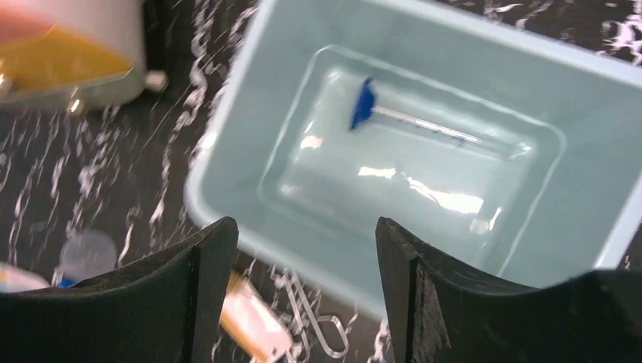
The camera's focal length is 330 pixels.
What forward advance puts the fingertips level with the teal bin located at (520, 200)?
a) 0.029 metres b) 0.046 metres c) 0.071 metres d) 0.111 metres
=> d
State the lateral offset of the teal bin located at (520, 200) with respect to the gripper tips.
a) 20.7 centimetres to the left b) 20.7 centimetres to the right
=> b
